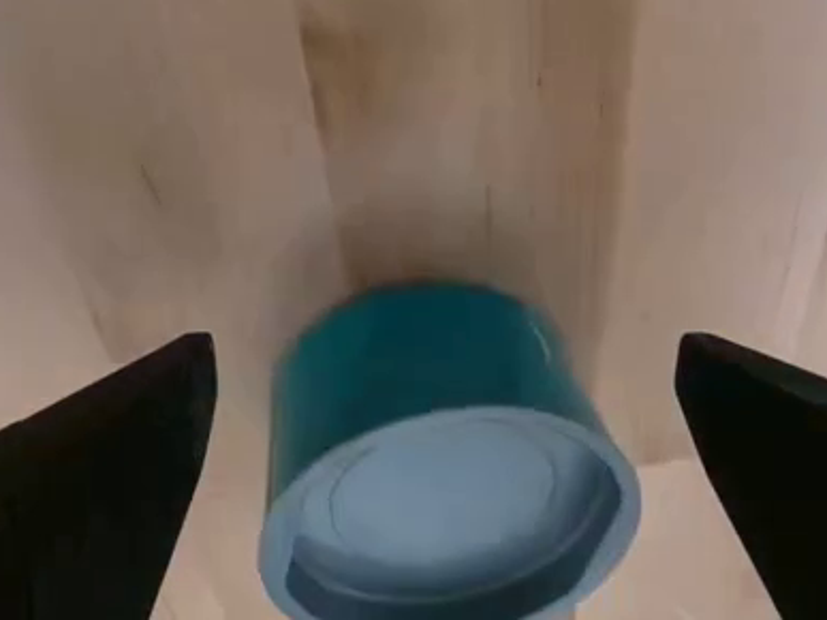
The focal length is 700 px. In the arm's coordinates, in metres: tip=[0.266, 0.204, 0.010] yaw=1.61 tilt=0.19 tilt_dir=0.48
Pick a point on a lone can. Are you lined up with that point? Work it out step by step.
Lone can: pixel (447, 445)
Spot straight below the gripper: (459, 356)
Offset right in the picture ≈ -0.004 m
Offset up in the picture ≈ -0.003 m
Picture right, in the arm's axes = (cos(yaw), sin(yaw)) = (cos(1.61), sin(1.61)) = (-0.039, 0.999)
Picture up, in the arm's axes = (-sin(yaw), cos(yaw)) = (-0.999, -0.039)
Move = offset right · picture right + offset up · picture up = -0.004 · (-0.039, 0.999) + (-0.003) · (-0.999, -0.039) = (0.003, -0.004) m
Goal = tip + move = (0.266, 0.204) + (0.003, -0.004) = (0.269, 0.200) m
Length of the move = √(0.003² + (-0.004)²) = 0.005 m
Lined up (within 0.02 m)? 0.005 < 0.02, so yes
